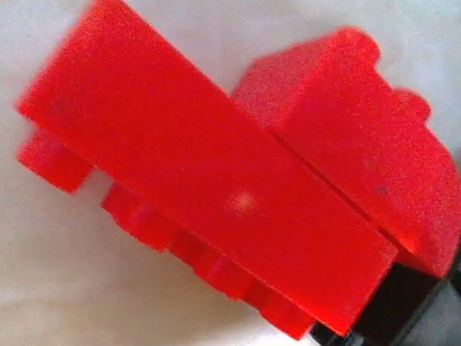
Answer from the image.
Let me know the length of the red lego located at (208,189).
About 6.2 cm.
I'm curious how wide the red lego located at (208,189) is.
About 2.4 cm.
